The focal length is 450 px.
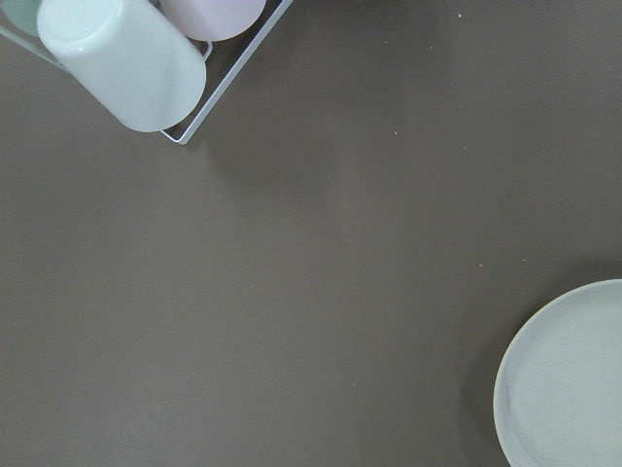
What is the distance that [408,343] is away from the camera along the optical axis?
390mm

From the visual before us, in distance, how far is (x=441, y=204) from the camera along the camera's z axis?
38.5 centimetres

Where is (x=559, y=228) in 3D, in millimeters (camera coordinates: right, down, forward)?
(207, -7, 378)

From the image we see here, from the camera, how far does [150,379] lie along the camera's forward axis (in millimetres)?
410

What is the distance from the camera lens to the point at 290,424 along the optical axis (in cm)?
40.0

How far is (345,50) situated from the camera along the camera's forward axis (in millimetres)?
388

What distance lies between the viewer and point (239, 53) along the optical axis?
39.4cm

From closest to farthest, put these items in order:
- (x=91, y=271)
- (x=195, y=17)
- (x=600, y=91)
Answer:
1. (x=195, y=17)
2. (x=600, y=91)
3. (x=91, y=271)

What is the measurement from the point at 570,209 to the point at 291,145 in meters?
0.241

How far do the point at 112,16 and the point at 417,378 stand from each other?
0.345m

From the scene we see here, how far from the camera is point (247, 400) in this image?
0.403m

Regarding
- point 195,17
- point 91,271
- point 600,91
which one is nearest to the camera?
point 195,17

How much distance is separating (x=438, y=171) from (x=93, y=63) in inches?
10.56

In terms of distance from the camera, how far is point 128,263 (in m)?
0.409

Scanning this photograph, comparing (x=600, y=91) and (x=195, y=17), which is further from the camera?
(x=600, y=91)

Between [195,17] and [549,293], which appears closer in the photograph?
[195,17]

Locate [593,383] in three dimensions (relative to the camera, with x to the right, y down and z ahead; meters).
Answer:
(0.236, 0.124, 0.377)

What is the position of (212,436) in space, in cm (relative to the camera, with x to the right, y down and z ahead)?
(-8.9, 18.0, 40.6)

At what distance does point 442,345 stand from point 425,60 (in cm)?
24.3

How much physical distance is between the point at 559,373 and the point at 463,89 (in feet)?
0.828

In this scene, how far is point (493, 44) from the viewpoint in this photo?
377 mm

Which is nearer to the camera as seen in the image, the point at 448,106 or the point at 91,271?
the point at 448,106

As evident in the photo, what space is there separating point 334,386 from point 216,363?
107 mm
